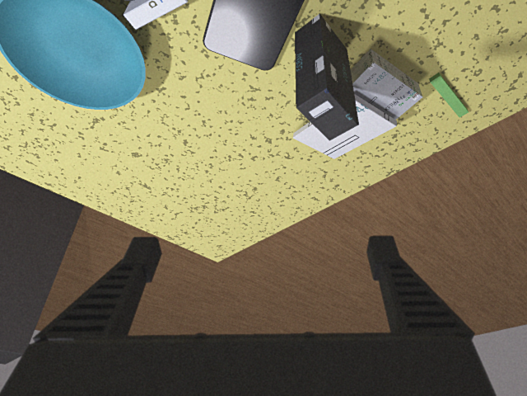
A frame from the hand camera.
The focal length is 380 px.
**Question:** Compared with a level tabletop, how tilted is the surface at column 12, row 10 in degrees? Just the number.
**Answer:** 50

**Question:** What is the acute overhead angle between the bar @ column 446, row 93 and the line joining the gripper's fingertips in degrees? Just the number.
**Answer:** 45

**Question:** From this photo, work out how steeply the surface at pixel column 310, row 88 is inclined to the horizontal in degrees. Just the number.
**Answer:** 90

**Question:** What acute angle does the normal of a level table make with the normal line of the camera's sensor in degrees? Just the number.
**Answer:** 53

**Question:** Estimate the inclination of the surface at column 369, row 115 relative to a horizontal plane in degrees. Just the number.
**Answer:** 15

